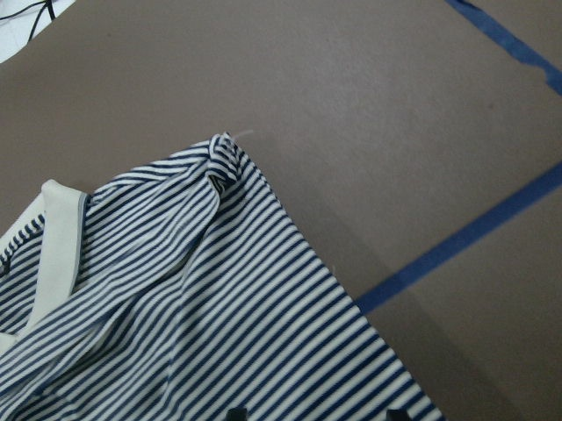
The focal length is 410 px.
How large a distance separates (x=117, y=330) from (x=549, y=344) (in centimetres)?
23.6

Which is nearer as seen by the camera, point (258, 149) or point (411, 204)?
point (411, 204)

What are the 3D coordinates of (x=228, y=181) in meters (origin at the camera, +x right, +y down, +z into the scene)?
(-0.034, -0.017, 0.255)

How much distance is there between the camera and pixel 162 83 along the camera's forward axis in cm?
32.5

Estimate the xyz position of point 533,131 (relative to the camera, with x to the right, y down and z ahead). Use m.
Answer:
(0.135, -0.042, 0.217)

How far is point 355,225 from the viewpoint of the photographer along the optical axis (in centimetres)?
23.6

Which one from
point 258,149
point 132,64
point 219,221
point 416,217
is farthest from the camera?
point 132,64

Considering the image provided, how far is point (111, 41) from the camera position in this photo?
0.36 metres

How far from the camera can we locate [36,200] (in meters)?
0.32

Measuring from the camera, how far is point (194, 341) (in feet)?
0.75

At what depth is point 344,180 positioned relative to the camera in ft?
0.81

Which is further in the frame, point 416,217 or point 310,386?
point 416,217

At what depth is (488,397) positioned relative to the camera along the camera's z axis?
18.9 centimetres

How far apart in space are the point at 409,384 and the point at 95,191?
255mm

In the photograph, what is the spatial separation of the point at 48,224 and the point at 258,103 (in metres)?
0.18

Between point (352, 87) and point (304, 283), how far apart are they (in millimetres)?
133

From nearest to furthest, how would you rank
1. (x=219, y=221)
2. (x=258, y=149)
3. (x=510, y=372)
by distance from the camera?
(x=510, y=372)
(x=219, y=221)
(x=258, y=149)

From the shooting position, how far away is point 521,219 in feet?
0.68

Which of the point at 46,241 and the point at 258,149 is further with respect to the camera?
the point at 46,241

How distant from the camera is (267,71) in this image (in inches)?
11.52

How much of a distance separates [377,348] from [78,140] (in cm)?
28.6

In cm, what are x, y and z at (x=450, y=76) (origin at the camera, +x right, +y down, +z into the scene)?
(10.1, -8.0, 24.3)

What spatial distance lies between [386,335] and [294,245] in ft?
0.22
